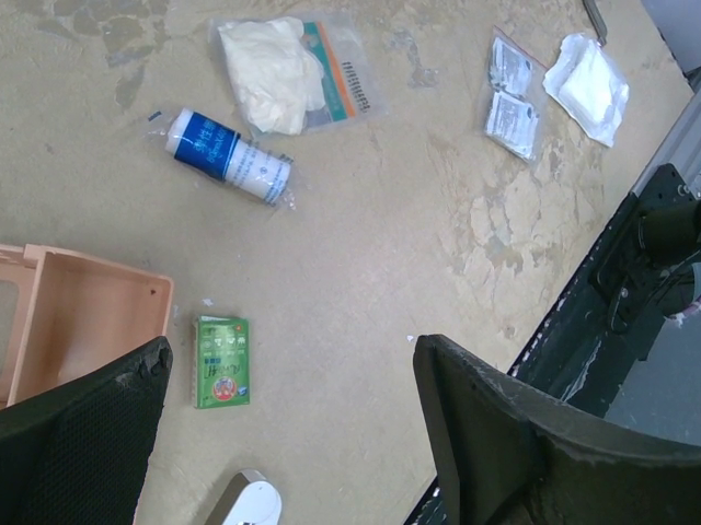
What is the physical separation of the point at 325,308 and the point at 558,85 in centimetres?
34.9

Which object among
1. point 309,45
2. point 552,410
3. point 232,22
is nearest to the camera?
point 552,410

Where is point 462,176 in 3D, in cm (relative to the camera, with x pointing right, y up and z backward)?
(10.1, 7.7, -43.0)

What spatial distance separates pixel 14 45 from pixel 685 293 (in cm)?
65.8

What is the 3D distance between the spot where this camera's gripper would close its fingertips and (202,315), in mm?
172

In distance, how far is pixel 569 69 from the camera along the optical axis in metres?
0.50

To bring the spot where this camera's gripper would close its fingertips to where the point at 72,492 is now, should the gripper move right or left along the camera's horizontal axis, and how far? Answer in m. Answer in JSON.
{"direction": "left", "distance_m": 0.038}

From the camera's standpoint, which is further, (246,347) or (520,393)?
(246,347)

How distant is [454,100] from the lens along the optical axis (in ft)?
1.43

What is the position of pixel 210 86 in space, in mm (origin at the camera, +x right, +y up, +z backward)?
(-100, 126, -332)

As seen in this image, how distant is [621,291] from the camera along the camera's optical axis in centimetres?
48.6

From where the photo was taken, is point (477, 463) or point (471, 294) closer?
point (477, 463)

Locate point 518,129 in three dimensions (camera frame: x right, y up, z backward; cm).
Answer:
(15.7, 12.5, -45.0)

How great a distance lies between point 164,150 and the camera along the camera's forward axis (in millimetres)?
313

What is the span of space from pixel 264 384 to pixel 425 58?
0.31 metres

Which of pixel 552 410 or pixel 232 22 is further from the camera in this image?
pixel 232 22

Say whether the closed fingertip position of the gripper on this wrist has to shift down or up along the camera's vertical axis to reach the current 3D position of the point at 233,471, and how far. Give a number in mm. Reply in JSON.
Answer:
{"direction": "down", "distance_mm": 115}

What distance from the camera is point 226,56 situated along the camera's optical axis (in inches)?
12.98

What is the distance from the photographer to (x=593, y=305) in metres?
0.48

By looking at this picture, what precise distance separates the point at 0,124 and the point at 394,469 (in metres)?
0.36

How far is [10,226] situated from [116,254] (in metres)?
0.06

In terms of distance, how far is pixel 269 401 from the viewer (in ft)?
1.08

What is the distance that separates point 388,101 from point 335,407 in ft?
0.83

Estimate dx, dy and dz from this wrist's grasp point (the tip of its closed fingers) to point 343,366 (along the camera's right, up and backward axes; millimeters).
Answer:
(9, -53, -210)

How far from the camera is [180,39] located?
32.6cm

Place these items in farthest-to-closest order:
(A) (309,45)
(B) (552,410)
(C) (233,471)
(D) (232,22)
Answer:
(A) (309,45) → (D) (232,22) → (C) (233,471) → (B) (552,410)

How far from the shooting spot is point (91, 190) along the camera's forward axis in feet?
0.95
